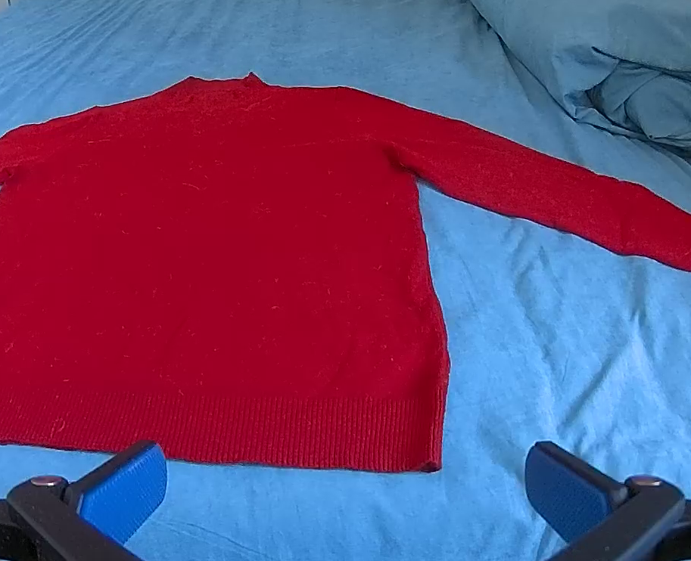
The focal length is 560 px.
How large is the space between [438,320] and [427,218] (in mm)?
143

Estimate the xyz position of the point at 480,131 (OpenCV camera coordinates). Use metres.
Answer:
(0.173, -0.193, 0.694)

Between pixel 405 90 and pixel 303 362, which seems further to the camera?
pixel 405 90

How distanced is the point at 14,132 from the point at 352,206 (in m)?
0.475

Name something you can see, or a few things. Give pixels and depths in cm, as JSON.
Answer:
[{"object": "red long-sleeved sweater", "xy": [198, 270], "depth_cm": 44.7}, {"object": "rolled teal duvet", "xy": [659, 44], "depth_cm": 69.8}]

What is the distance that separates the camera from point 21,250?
452mm

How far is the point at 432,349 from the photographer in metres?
0.404

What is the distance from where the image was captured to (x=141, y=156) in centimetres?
58.3

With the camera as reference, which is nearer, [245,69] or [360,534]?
[360,534]

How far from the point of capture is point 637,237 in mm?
552

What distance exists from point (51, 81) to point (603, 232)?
88.9 cm

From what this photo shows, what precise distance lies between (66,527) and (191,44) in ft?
3.372

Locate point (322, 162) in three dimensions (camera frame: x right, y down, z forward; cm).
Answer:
(-2.5, -12.5, 58.8)

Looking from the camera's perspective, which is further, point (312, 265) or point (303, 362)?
point (312, 265)

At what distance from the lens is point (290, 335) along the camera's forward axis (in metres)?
0.403

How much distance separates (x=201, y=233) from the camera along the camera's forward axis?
0.484m

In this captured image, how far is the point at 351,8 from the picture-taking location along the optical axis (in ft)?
3.728

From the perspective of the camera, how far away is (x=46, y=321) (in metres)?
0.390
